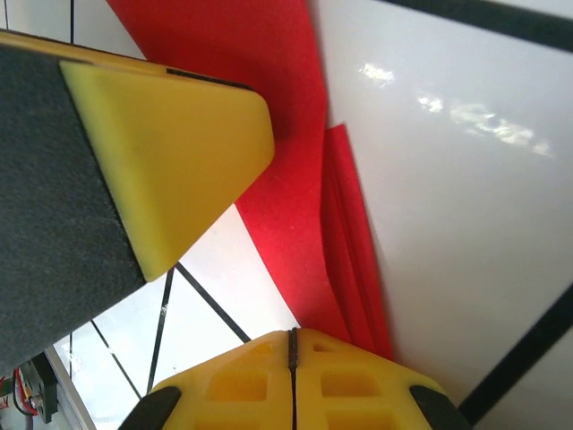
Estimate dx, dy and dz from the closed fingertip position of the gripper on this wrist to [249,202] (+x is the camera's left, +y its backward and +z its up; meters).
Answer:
(0.012, -0.004, 0.039)

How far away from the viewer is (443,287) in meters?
0.069

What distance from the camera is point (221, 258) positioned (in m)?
0.115

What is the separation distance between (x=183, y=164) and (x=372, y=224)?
4.1cm

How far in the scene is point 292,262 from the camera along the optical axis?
0.302 feet

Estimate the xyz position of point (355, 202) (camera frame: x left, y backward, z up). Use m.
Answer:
(-0.015, -0.077, 0.004)

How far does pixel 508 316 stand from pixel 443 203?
23 millimetres

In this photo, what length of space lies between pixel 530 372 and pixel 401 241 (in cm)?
3.1

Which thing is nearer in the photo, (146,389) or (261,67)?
(261,67)

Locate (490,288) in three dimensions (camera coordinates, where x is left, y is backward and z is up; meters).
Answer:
(-0.037, -0.063, -0.012)

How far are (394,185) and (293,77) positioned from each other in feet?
0.111

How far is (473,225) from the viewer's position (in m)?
0.063

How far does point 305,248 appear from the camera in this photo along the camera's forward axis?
8.8 cm

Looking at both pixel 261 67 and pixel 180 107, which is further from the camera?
pixel 261 67

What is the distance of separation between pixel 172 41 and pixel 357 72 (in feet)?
0.185

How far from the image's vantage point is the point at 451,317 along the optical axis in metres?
0.069

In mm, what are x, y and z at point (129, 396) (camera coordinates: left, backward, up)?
(88, -198, -100)

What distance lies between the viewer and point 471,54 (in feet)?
0.191

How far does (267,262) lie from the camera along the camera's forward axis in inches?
3.89

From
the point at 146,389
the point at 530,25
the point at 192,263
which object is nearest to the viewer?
the point at 530,25

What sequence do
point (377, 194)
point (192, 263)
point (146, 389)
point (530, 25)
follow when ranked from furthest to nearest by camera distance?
point (146, 389) → point (192, 263) → point (377, 194) → point (530, 25)

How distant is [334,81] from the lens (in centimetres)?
7.6

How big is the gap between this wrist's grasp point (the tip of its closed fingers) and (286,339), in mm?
13

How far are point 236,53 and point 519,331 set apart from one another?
85mm

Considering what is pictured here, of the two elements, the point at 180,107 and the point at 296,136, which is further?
the point at 296,136

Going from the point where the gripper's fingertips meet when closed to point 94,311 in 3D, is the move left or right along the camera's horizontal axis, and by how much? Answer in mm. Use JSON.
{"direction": "left", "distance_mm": 35}

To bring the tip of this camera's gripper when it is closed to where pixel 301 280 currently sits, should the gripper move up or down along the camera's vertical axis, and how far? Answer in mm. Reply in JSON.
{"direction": "up", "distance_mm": 18}
